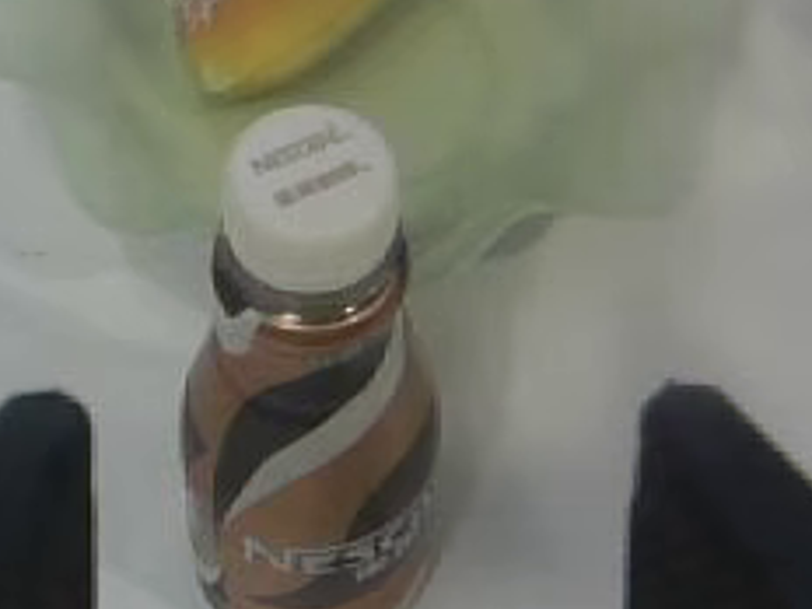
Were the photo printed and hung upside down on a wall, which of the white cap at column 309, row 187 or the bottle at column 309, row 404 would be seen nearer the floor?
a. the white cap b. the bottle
a.
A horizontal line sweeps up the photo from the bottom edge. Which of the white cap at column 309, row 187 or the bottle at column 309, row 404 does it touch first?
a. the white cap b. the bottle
b.
